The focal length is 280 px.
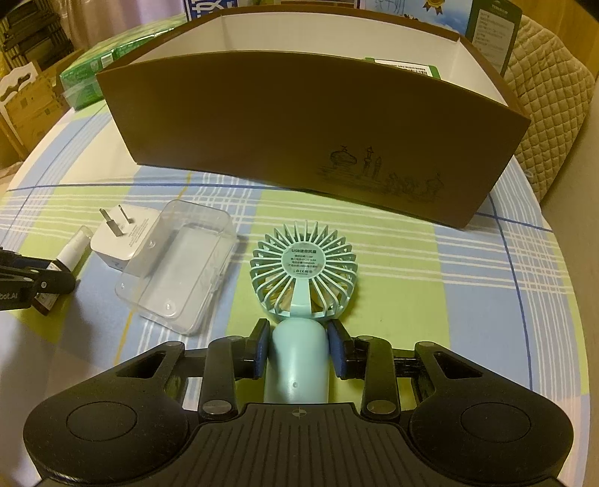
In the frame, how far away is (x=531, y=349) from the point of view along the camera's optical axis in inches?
5.98

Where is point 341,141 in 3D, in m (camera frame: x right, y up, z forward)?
(0.029, 0.080, 0.177)

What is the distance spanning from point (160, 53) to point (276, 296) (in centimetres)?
29.7

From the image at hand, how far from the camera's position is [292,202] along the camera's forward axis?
0.745ft

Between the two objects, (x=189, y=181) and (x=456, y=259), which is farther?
(x=189, y=181)

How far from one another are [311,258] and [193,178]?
0.17m

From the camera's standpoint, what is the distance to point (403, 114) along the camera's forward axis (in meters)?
0.14

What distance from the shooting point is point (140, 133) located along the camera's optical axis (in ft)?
0.71

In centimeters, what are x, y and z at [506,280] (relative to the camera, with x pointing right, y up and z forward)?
(17.0, -1.8, 18.4)

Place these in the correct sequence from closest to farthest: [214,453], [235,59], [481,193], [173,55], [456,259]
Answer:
[214,453] < [235,59] < [481,193] < [456,259] < [173,55]

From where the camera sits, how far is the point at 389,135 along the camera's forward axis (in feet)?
0.53

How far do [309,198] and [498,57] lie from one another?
395 mm

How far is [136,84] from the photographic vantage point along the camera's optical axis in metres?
0.17

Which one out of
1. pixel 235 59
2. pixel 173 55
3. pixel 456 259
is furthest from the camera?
pixel 173 55

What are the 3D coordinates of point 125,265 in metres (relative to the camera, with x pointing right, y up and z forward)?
(-0.126, -0.004, 0.175)

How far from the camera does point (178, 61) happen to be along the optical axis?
0.476 feet

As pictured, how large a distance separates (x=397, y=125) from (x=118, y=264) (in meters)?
0.22

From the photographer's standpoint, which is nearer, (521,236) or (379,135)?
(379,135)

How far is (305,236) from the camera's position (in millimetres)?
151

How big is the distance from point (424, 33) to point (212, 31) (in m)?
0.29

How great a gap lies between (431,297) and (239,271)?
0.14m

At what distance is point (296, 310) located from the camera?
0.13m
